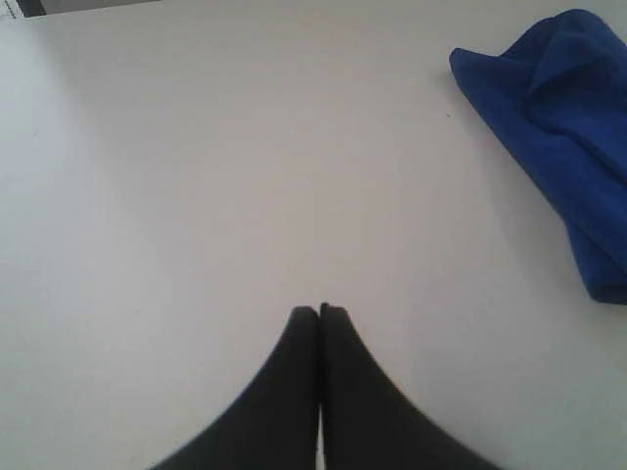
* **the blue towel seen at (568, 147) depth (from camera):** 0.330 meters
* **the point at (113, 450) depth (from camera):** 0.221 meters
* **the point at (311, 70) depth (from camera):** 0.485 meters
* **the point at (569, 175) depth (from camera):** 0.308 meters
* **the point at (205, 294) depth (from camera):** 0.284 meters
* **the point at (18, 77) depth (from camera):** 0.532 meters
